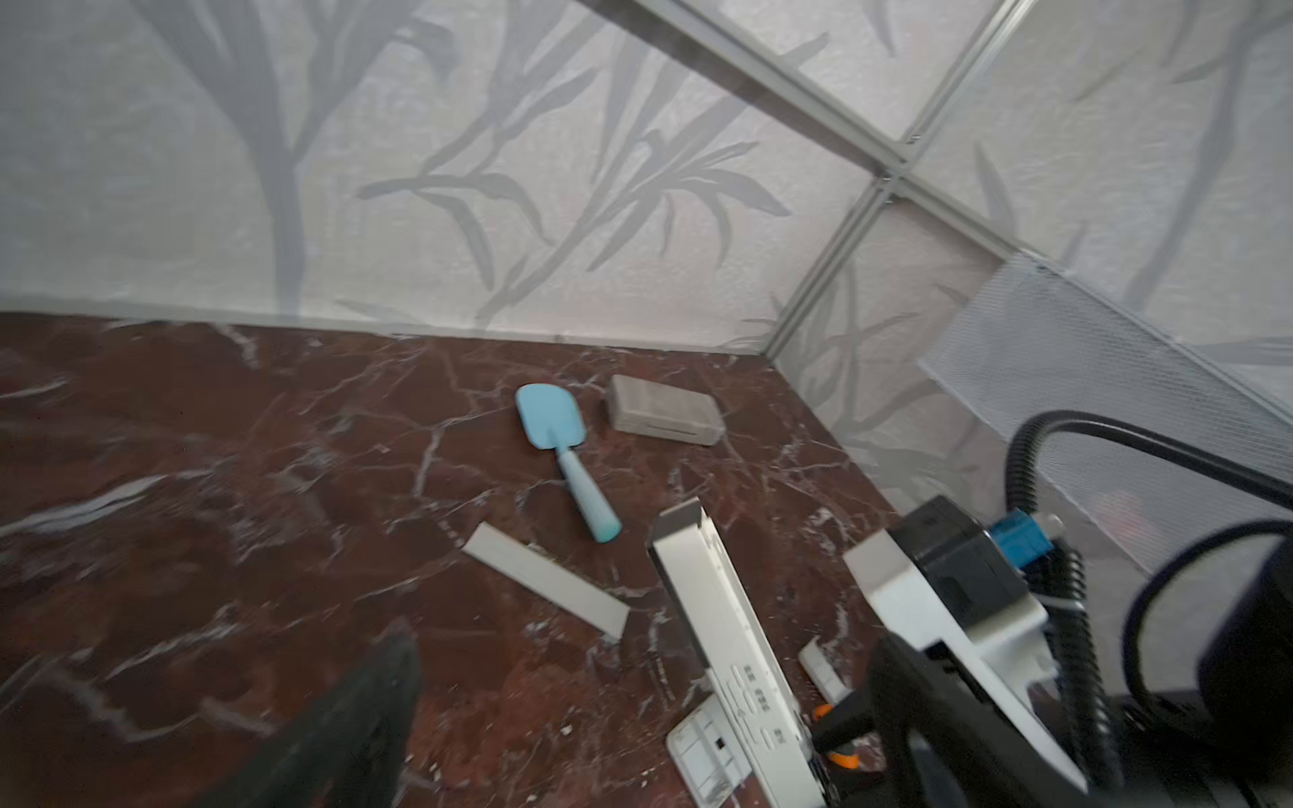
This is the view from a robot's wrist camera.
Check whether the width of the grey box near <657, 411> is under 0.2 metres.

yes

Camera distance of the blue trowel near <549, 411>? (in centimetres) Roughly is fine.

~52 centimetres

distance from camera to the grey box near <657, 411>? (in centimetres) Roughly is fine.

~58 centimetres

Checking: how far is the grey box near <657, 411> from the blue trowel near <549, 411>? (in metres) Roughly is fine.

~0.14 metres

